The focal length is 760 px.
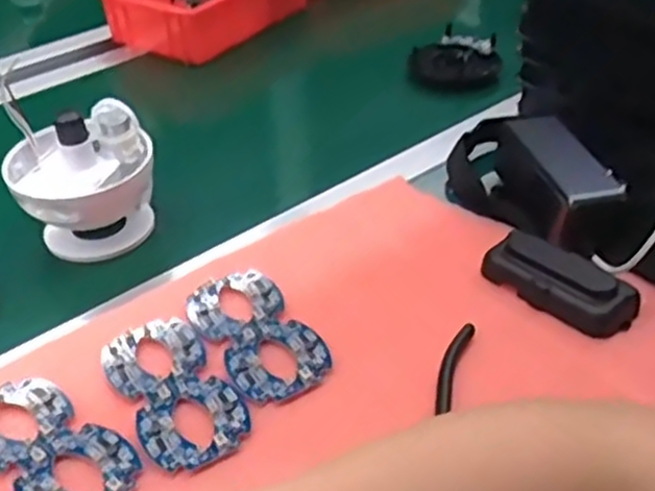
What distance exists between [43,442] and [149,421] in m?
0.065

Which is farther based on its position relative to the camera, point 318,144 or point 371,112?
point 318,144

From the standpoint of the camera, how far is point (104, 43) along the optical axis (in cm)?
102.1

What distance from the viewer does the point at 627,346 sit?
525 mm

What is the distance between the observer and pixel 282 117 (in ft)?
4.312

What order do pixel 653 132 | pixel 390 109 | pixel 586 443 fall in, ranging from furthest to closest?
pixel 390 109 > pixel 653 132 > pixel 586 443

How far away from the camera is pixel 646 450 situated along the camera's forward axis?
311mm

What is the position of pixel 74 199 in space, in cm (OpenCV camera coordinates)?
(-20.0, -3.6, 59.8)

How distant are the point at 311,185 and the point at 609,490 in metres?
1.158

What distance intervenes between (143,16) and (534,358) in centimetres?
66.7

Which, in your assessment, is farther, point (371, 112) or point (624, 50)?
point (371, 112)

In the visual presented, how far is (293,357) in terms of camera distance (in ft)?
1.680

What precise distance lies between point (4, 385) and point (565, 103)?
575mm

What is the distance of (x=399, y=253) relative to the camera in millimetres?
617

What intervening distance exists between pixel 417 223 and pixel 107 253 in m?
0.267

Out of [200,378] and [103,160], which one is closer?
[200,378]

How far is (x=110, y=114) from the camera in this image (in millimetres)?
637

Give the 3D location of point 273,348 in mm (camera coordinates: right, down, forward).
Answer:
(-37, 71, 520)

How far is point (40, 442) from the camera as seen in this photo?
461mm

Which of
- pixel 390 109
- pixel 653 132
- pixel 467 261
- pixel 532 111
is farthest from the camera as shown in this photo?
pixel 390 109

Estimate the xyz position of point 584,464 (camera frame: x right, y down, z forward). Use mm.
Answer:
(107, 91, 318)

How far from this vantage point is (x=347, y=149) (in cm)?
130.0

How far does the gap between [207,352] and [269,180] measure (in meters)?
0.979
